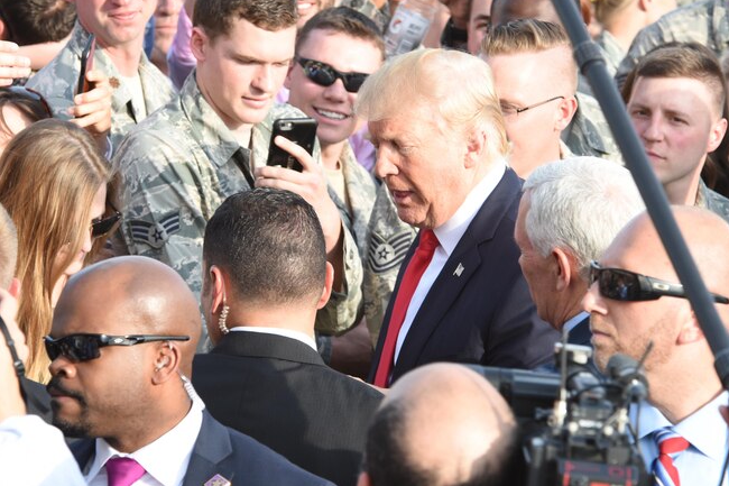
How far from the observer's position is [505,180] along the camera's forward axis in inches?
403

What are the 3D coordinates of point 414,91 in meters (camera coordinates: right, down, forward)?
(0.18, -0.54, 10.21)

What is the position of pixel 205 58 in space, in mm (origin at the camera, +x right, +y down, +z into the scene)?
(-647, -750, 11583)

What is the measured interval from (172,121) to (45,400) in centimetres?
424

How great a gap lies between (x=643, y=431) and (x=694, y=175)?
5230 millimetres

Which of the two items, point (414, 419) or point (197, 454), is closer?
point (414, 419)

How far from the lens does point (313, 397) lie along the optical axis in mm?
8138

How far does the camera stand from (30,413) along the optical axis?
277 inches

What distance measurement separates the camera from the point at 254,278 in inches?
328

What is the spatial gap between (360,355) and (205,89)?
134 centimetres

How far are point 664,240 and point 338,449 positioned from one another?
119 inches

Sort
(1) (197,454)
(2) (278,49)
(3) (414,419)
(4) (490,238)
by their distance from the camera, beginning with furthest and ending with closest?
(2) (278,49)
(4) (490,238)
(1) (197,454)
(3) (414,419)

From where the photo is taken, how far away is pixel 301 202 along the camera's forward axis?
28.6ft

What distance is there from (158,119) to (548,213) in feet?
10.1

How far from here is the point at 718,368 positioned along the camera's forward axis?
5228mm

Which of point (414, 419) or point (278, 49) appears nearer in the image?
point (414, 419)

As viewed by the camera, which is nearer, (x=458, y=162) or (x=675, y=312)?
(x=675, y=312)

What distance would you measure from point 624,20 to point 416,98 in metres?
6.99

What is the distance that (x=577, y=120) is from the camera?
45.2ft

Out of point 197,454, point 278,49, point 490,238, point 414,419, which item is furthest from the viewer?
point 278,49

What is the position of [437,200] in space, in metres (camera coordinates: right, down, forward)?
(0.26, -0.15, 10.13)

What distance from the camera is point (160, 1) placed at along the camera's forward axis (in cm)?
1614

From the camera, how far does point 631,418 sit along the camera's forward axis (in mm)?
7294
